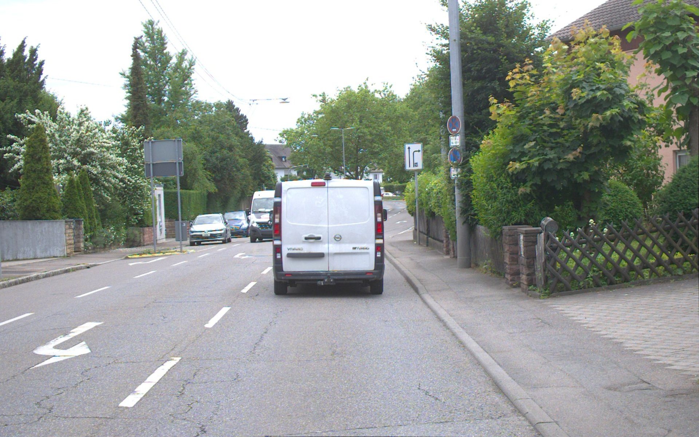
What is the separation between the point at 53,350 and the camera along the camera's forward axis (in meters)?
13.3

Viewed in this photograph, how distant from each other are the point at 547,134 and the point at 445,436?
13.6 m

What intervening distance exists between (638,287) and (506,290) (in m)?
3.10

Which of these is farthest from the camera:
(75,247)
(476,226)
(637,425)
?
(75,247)

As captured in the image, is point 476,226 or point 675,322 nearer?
point 675,322

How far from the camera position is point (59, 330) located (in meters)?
15.6

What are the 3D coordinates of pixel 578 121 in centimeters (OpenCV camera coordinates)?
(400, -159, 2160)

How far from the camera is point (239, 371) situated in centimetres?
1151

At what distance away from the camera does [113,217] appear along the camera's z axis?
4972 cm

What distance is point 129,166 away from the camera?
49.6 m

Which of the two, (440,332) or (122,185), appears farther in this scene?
(122,185)

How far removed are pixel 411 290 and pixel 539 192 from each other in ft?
9.70

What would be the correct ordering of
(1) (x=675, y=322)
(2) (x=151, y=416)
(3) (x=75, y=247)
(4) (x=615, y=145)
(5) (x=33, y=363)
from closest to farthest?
(2) (x=151, y=416) < (5) (x=33, y=363) < (1) (x=675, y=322) < (4) (x=615, y=145) < (3) (x=75, y=247)

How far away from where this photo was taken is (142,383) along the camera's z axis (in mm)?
10682

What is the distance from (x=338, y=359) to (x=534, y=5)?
1545cm

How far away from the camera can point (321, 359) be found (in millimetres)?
12328

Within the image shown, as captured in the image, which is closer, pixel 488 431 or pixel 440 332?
pixel 488 431

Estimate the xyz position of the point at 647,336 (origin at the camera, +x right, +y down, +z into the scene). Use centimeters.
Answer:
(319, 129, 1322)

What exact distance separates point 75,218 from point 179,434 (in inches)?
1479

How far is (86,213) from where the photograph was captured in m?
45.1

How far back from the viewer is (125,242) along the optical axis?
50098 millimetres

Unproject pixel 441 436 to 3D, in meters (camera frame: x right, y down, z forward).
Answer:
(0.63, 1.46, 8.26)

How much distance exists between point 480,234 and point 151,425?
59.1 feet
